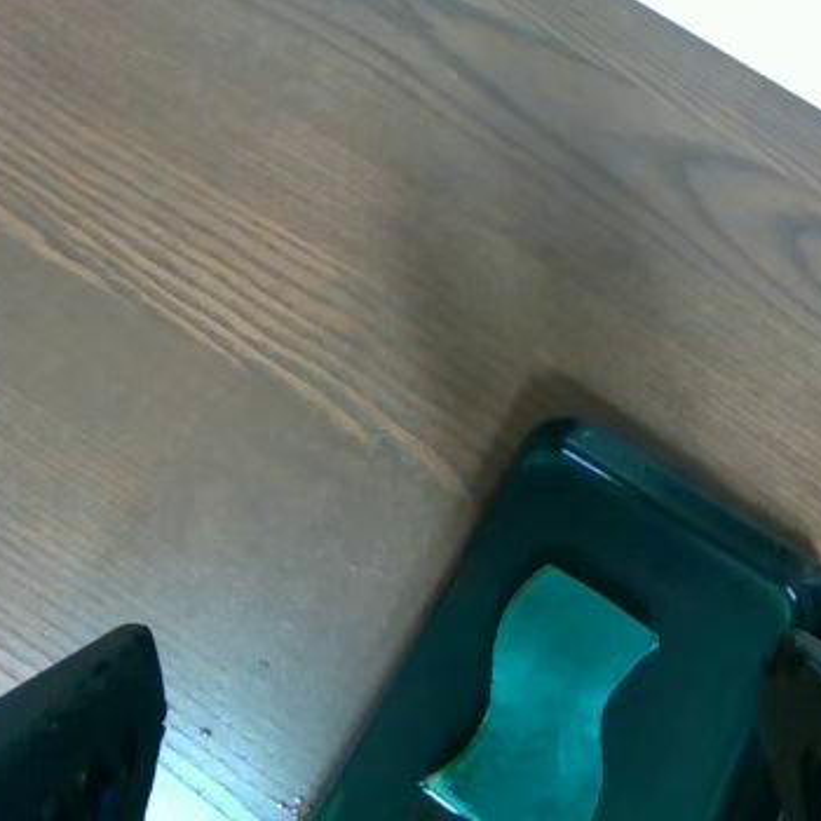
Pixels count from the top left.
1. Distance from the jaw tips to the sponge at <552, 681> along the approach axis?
18.9 cm
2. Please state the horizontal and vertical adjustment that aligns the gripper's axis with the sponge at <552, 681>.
4.2 cm to the right / 20.1 cm down
